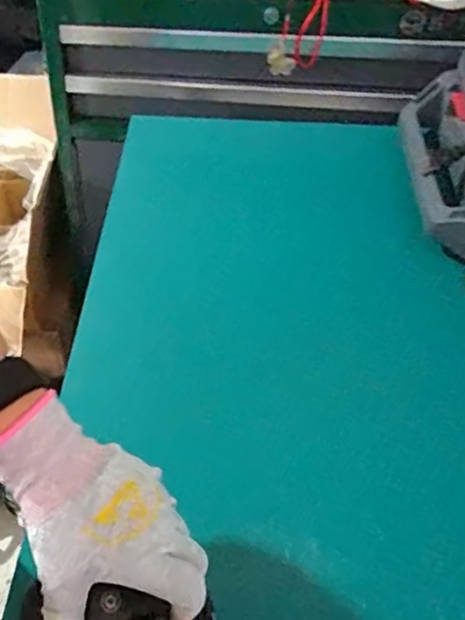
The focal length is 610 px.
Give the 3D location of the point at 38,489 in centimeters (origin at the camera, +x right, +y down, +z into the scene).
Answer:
(-10.8, 9.9, 31.9)

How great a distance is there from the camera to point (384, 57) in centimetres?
88.8

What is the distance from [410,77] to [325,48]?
0.120 m

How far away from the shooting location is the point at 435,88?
837 millimetres

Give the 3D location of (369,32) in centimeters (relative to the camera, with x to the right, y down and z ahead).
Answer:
(17.2, -37.1, 86.8)

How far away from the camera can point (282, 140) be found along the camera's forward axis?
0.827 meters

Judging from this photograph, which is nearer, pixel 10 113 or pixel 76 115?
pixel 76 115

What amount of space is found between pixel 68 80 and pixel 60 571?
30.49 inches

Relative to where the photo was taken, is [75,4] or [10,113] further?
[10,113]

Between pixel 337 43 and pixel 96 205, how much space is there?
475mm

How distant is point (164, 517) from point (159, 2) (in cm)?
73.4

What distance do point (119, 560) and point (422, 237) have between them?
20.74 inches

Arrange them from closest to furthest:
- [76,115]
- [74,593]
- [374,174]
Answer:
[74,593]
[374,174]
[76,115]

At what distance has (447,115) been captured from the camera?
2.699 ft

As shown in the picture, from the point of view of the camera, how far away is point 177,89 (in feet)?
3.079

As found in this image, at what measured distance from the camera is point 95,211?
1104mm

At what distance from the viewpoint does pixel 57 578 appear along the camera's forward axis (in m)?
0.320

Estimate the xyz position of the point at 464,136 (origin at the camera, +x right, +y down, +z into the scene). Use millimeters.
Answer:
(260, -202, 779)

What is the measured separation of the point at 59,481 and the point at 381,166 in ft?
1.939

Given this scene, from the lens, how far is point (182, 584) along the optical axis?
1.064 feet

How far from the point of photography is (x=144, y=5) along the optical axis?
839 millimetres

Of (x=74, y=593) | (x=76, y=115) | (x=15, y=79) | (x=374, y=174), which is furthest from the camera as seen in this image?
(x=15, y=79)
